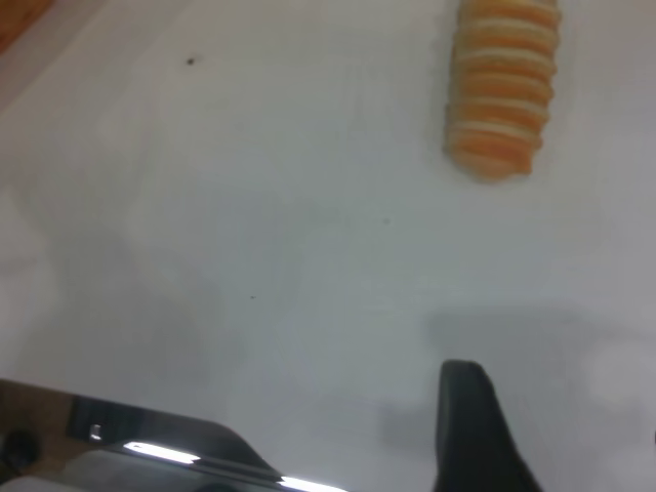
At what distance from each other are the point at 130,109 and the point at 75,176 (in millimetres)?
62

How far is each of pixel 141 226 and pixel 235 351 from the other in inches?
4.30

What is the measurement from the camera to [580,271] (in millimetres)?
396

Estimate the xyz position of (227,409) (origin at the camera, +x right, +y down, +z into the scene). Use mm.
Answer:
(-63, 105, 413)

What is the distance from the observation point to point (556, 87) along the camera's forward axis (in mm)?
411

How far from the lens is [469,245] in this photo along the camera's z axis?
1.333 ft

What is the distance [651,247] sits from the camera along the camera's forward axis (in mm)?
393

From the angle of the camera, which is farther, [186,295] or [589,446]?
[186,295]

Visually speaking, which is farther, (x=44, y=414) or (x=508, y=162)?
(x=44, y=414)

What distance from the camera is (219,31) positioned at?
17.45 inches

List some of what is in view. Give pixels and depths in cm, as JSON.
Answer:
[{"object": "bread", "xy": [501, 81], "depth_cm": 37.3}, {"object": "metal rail", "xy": [162, 449], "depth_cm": 41.6}]

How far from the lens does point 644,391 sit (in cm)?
38.4

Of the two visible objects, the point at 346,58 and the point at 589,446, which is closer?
the point at 589,446

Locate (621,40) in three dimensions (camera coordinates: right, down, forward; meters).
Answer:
(0.195, -0.137, 0.410)

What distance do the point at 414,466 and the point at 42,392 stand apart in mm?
255

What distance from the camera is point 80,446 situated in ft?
1.388

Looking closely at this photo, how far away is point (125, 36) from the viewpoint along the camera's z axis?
0.451m

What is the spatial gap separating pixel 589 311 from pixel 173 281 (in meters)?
0.272
